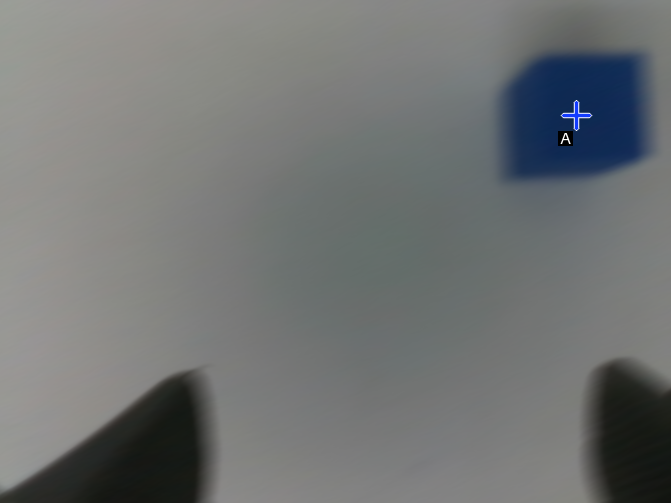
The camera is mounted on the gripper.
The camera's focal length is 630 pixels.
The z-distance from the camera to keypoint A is 10.7 inches.
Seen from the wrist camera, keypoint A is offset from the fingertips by 3.2 inches to the right.
